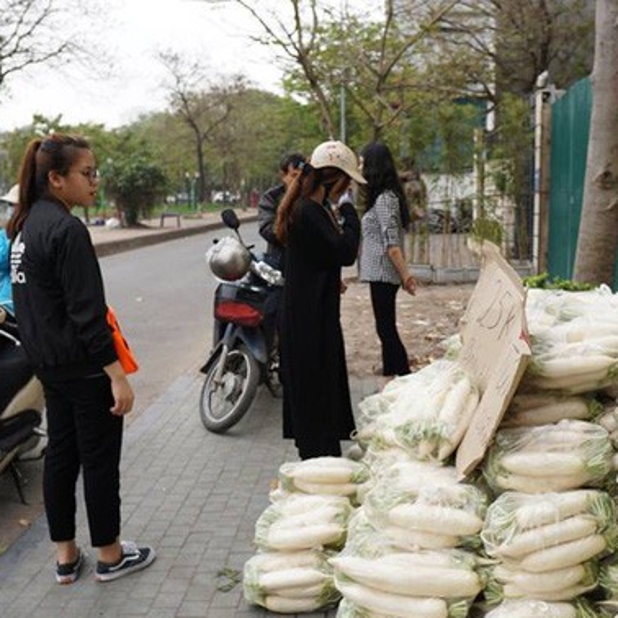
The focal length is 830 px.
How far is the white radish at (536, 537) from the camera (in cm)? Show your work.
Edges: (489, 554), (595, 520)
Actual size: about 33.0 cm
Size in the image = sqrt((595 - 489)^2 + (554 - 520)^2) = 111 px
Distance = focal length * actual size / size in the image = 830 * 33.0 / 111 = 246.8 cm
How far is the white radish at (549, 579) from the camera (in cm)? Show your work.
Edges: (491, 578), (592, 576)
Actual size: about 30.7 cm
Size in the image = sqrt((592 - 491)^2 + (578 - 576)^2) = 101 px
Distance = focal length * actual size / size in the image = 830 * 30.7 / 101 = 252.3 cm
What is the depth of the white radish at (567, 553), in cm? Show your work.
Edges: (520, 569), (607, 542)
Actual size: about 27.3 cm
Size in the image = sqrt((607 - 520)^2 + (569 - 542)^2) = 91 px
Distance = focal length * actual size / size in the image = 830 * 27.3 / 91 = 249.0 cm
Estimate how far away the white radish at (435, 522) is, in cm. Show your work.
Edges: (387, 513), (482, 526)
Actual size: about 30.3 cm
Size in the image = sqrt((482 - 387)^2 + (526 - 513)^2) = 96 px
Distance = focal length * actual size / size in the image = 830 * 30.3 / 96 = 262.0 cm
